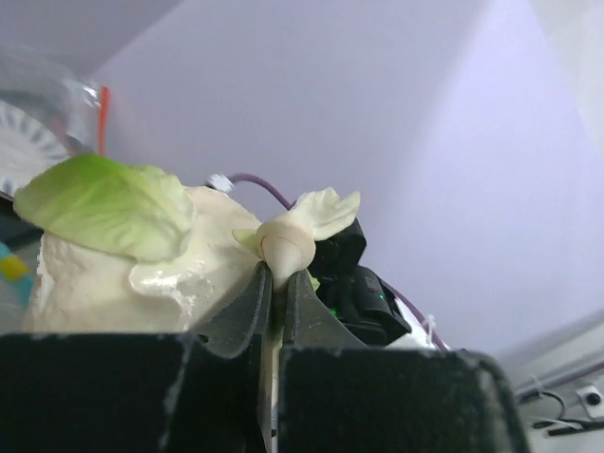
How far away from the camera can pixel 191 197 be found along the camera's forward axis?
0.158 metres

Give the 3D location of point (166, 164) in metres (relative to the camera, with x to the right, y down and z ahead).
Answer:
(-0.287, -0.131, 0.787)

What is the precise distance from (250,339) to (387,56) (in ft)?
2.406

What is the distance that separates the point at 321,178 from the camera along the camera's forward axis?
0.753 meters

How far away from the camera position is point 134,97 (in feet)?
2.528

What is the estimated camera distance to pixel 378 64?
0.704 metres

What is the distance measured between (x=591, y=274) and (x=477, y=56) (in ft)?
1.625

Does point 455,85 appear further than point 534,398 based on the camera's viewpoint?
No

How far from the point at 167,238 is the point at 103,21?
2.377ft

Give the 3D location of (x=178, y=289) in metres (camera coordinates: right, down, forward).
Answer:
(-0.044, 0.022, 0.131)

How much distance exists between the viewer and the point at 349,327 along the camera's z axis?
33.0 cm

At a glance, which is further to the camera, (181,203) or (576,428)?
(576,428)

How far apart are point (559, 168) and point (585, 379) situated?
44.4cm

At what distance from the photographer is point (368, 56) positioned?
2.307ft

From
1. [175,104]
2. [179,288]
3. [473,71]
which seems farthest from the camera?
[175,104]

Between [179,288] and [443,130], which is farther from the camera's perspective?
[443,130]

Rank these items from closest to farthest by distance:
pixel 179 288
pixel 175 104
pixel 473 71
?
pixel 179 288 → pixel 473 71 → pixel 175 104

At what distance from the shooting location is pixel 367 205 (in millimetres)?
764

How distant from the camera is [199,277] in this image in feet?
0.452

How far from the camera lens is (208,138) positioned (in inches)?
30.12

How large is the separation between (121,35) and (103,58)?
0.218 ft

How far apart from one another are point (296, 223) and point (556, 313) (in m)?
0.853

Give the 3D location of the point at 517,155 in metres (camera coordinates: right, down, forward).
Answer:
(0.417, -0.138, 0.717)
